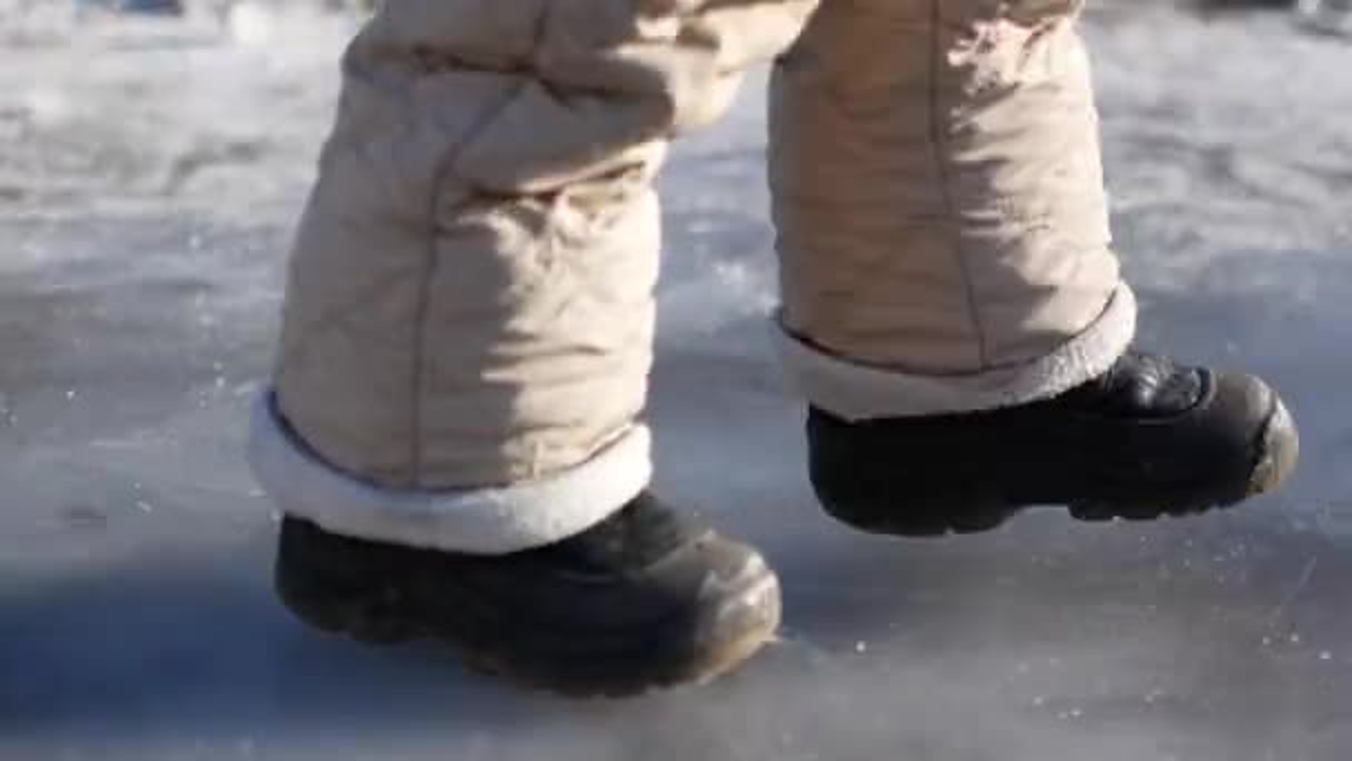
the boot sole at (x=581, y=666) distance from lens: 1.50 metres
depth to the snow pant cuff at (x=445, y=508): 1.47 metres
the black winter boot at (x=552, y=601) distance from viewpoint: 1.50 metres
